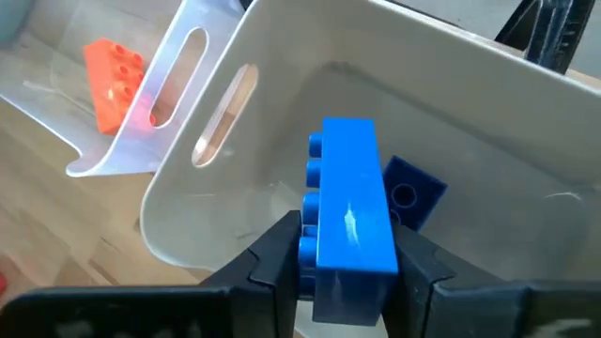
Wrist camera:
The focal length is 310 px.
sideways move to the grey plastic bin at (x=282, y=130) (mm; use signs: + is right): -27
the blue studded toy brick at (x=349, y=202) position wrt fingertips (mm; use signs: + is right and up and forward): [+2, +17, -19]
the grey plastic bin at (x=282, y=130) height off gripper centerline, wrist view (mm; use signs: + is up): +8
